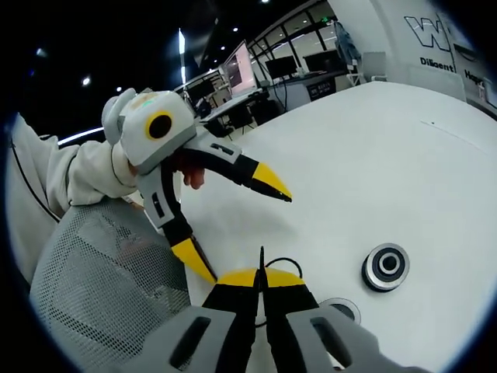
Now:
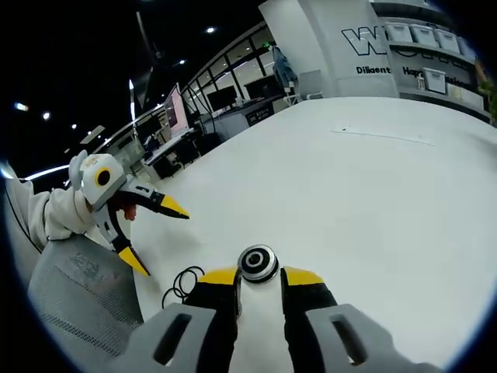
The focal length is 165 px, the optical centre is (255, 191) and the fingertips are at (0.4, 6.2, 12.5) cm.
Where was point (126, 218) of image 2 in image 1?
[187, 184]
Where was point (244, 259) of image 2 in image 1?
[378, 261]
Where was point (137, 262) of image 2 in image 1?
[199, 258]
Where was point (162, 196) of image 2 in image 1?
[255, 164]
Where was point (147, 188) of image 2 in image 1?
[229, 148]
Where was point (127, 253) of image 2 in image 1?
[186, 247]
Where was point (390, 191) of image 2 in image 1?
out of view
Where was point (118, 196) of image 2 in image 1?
[180, 155]
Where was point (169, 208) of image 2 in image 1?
[265, 183]
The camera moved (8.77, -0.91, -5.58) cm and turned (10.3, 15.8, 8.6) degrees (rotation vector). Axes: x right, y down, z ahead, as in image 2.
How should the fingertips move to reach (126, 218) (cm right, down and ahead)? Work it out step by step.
In image 1: (187, 184)
Lens distortion: too large to triangulate
Estimated depth: about 22.7 cm
Right of the camera: about -23.0 cm
Down from the camera: about 4.9 cm
From the fingertips = (right, down, depth) - fingertips = (-23.0, 4.9, 22.7) - (0.4, 6.2, 12.5) = (-23.4, -1.3, 10.2) cm
Between the fingers? no
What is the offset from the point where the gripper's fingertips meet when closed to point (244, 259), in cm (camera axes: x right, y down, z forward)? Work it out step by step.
In image 1: (378, 261)
Lens distortion: too large to triangulate
Estimated depth: about 16.2 cm
Right of the camera: about -1.1 cm
Down from the camera: about 7.1 cm
From the fingertips = (right, down, depth) - fingertips = (-1.1, 7.1, 16.2) - (0.4, 6.2, 12.5) = (-1.5, 0.9, 3.7) cm
Between the fingers? no
